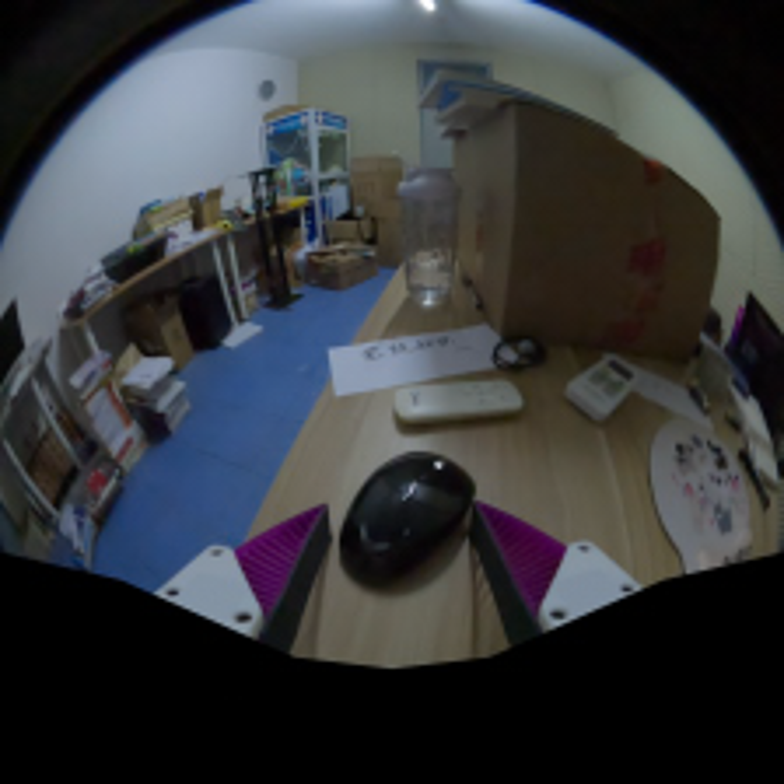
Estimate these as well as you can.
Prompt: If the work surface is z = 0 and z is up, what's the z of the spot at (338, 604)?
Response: The spot at (338, 604) is 0.0 in above the work surface.

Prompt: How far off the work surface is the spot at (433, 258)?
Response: The spot at (433, 258) is 3.1 in above the work surface.

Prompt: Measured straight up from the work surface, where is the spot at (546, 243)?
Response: Measured up from the work surface, the spot at (546, 243) is at 5.4 in.

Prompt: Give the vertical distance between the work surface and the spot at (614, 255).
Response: The spot at (614, 255) is 5.7 in above the work surface.

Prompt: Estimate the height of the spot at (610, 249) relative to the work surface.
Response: Measured up from the work surface, the spot at (610, 249) is at 5.9 in.

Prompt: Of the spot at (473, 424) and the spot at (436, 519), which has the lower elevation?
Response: Of the spot at (473, 424) and the spot at (436, 519), the spot at (473, 424) is lower.

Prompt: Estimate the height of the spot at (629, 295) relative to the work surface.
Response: Measured up from the work surface, the spot at (629, 295) is at 3.7 in.

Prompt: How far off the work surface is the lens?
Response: The lens's height over the work surface is 7.7 in.

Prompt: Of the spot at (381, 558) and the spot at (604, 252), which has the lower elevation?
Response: Of the spot at (381, 558) and the spot at (604, 252), the spot at (381, 558) is lower.

